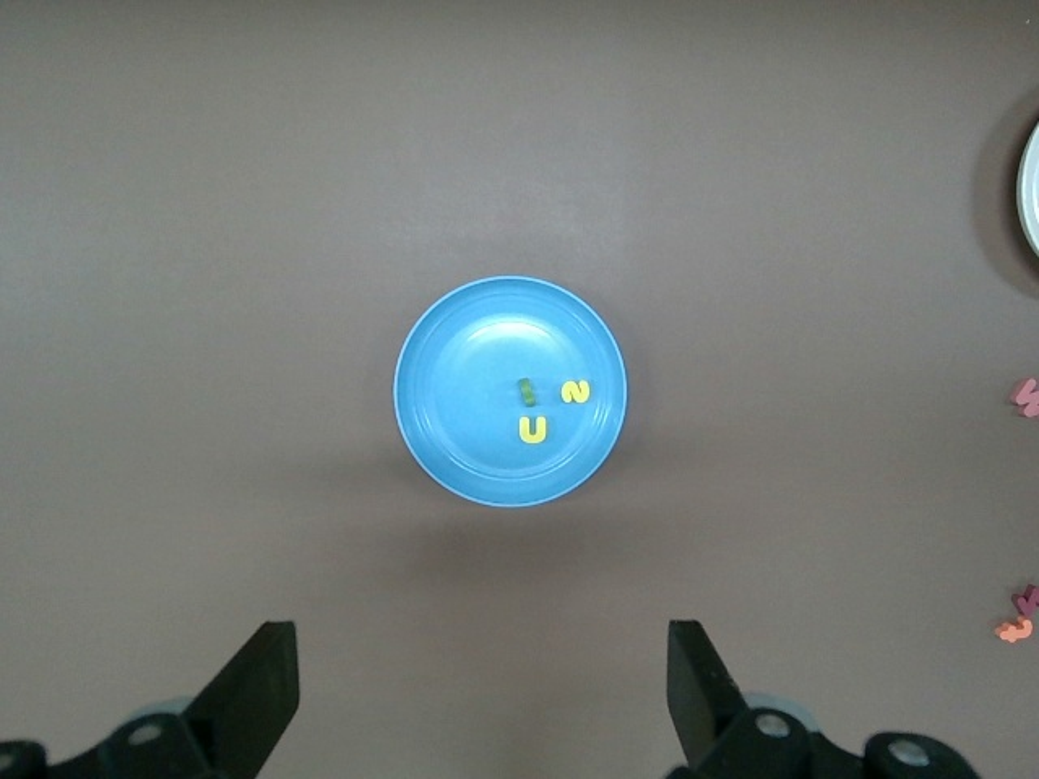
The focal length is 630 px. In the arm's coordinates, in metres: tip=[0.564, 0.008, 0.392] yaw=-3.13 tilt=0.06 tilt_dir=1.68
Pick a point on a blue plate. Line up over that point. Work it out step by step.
Blue plate: pixel (510, 382)
Going straight down, the gripper lands at: (510, 403)
Offset right in the image ~ 0.001 m
Offset up in the image ~ 0.018 m
Image right, in the arm's axes = (cos(yaw), sin(yaw)) = (cos(-3.13), sin(-3.13)) = (-1.000, -0.012)
Image up, in the arm's axes = (-sin(yaw), cos(yaw)) = (0.012, -1.000)
Move = offset right * image right + offset up * image up = 0.001 * (-1.000, -0.012) + 0.018 * (0.012, -1.000) = (-0.001, -0.018) m
Target = tip + move = (0.564, 0.008) + (-0.001, -0.018) = (0.563, -0.010) m
Distance to move = sqrt((-0.001)**2 + (-0.018)**2) = 0.018 m
Lined up to begin with (within 0.02 m)? 0.018 < 0.02, so yes
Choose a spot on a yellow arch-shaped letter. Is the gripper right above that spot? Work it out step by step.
Yellow arch-shaped letter: pixel (539, 434)
Going straight down, the gripper lands at: (510, 403)
Offset right in the image ~ 0.026 m
Offset up in the image ~ -0.027 m
Image right, in the arm's axes = (cos(yaw), sin(yaw)) = (cos(-3.13), sin(-3.13)) = (-1.000, -0.012)
Image up, in the arm's axes = (-sin(yaw), cos(yaw)) = (0.012, -1.000)
Move = offset right * image right + offset up * image up = 0.026 * (-1.000, -0.012) + (-0.027) * (0.012, -1.000) = (-0.026, 0.027) m
Target = tip + move = (0.564, 0.008) + (-0.026, 0.027) = (0.538, 0.035) m
Distance to move = sqrt((-0.026)**2 + 0.027**2) = 0.037 m
Lined up (within 0.02 m)? 0.037 >= 0.02, so no
